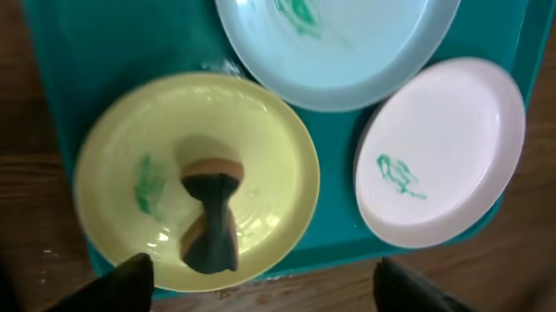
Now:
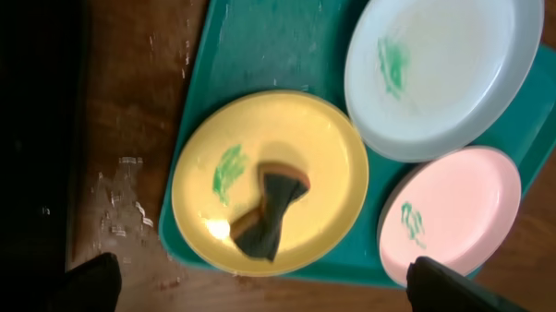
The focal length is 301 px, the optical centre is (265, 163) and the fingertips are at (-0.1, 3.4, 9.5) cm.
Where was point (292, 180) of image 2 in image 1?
[214, 178]
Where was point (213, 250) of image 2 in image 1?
[167, 278]
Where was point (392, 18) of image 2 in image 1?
out of view
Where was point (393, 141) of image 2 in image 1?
[331, 91]
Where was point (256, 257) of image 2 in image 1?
[214, 272]
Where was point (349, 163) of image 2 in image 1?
[287, 134]
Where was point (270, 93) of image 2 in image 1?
[148, 86]
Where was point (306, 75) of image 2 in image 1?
[190, 48]
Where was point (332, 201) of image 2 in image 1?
[285, 182]
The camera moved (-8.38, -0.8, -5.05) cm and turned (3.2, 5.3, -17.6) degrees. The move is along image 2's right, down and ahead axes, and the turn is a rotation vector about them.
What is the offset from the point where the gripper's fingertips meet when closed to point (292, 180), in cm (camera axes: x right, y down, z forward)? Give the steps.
Match in image 1: (214, 178)
Lens distortion: small
With the camera's turn undone = (214, 178) rotated by (-3.2, -5.3, 17.6) degrees = (180, 174)
Disparity in x = 180 - 292 = -112 px
Pixels from centre = 180 - 265 = -85 px
Depth = (focal length × move right - pixels from centre × move ahead) / disparity = (301 × (-8.38) - (-85) × (-5.05)) / (-112) = (-2522.38 - 429.25) / (-112) = -2951.63 / (-112) = 26.4 cm
Right of the camera = (x - centre x) × depth / focal length = (292 - 265) × 26.4 / 301 = 2.4 cm
Down from the camera = (y - centre y) × depth / focal length = (180 - 163) × 26.4 / 301 = 1.5 cm
From the fingertips = (right, down, depth) - fingertips = (2.4, 1.5, 26.4) - (-0.1, 3.4, 9.5) = (2.5, -1.9, 16.9) cm
Would the fingertips close on that exact spot? no
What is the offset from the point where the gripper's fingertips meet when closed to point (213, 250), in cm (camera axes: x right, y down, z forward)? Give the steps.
Match in image 1: (167, 278)
Lens distortion: small
With the camera's turn undone = (167, 278) rotated by (-3.2, -5.3, 17.6) degrees = (98, 261)
Disparity in x = 98 - 213 = -115 px
Pixels from centre = 98 - 265 = -167 px
Depth = (focal length × move right - pixels from centre × move ahead) / disparity = (301 × (-8.38) - (-167) × (-5.05)) / (-115) = (-2522.38 - 843.35) / (-115) = -3365.73 / (-115) = 29.3 cm
Right of the camera = (x - centre x) × depth / focal length = (213 - 265) × 29.3 / 301 = -5.1 cm
Down from the camera = (y - centre y) × depth / focal length = (250 - 163) × 29.3 / 301 = 8.5 cm
From the fingertips = (right, down, depth) - fingertips = (-5.1, 8.5, 29.3) - (-0.1, 3.4, 9.5) = (-5.0, 5.1, 19.8) cm
Would the fingertips close on that exact spot? no
